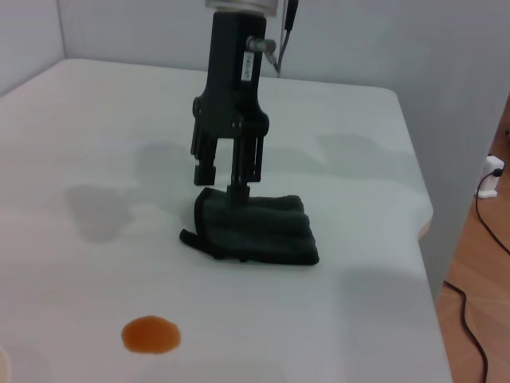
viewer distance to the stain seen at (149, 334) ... 13.9 in
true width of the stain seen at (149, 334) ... 1.7 in
